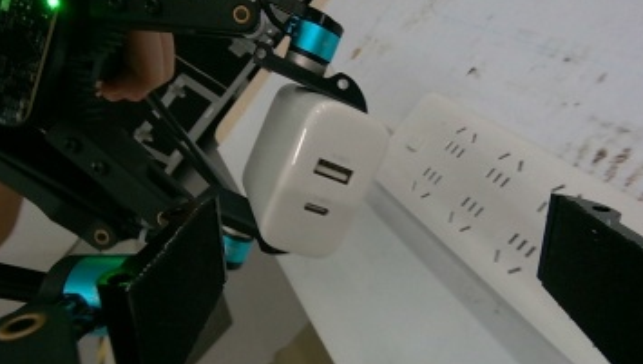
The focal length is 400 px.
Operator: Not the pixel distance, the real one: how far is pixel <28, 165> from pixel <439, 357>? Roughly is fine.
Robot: 10 in
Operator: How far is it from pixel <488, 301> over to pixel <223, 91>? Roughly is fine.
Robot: 76 in
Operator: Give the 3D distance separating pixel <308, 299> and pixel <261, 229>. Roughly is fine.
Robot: 10 in
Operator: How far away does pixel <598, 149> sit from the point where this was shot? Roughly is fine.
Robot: 10 in
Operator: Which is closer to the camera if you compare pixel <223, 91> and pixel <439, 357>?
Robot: pixel <439, 357>
